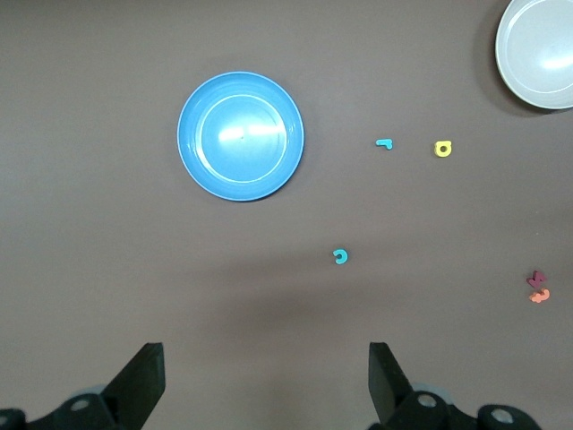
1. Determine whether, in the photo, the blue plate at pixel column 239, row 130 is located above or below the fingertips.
above
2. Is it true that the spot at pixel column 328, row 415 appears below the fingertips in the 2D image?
yes
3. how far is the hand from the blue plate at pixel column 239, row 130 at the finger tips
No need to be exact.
17 inches
